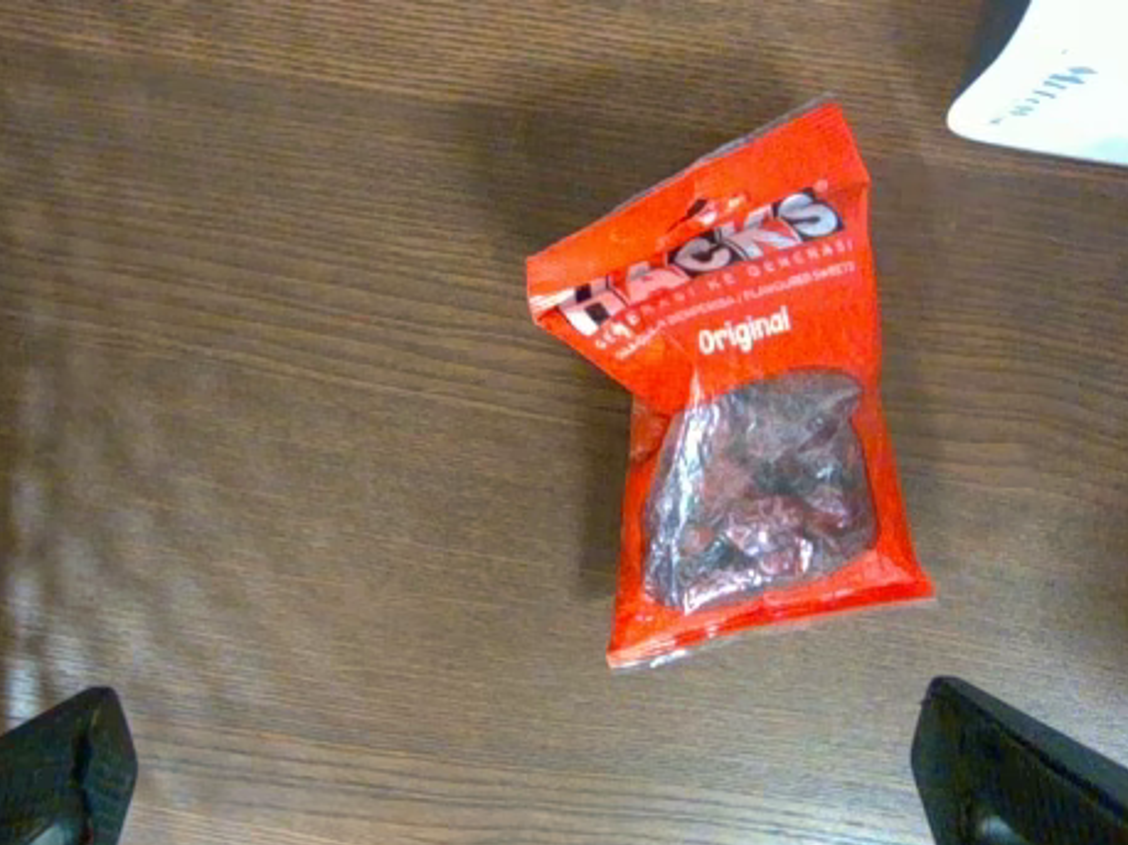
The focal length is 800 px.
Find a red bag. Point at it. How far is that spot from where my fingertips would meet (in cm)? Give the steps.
Where the fingertips would meet: pixel (520, 728), depth ~ 9.5 cm
Red bag: pixel (705, 291), depth ~ 22.0 cm
Forward = object depth - fingertip depth = 22.0 - 9.5 = 12.5 cm
Right of the fingertips ~ 4.9 cm
Down from the fingertips ~ -7.6 cm
Total distance = sqrt(forward**2 + right**2 + down**2) = sqrt(12.5**2 + 4.9**2 + (-7.6)**2) = 15.4 cm
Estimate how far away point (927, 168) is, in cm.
26.6
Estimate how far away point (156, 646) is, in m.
0.305
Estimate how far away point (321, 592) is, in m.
0.298
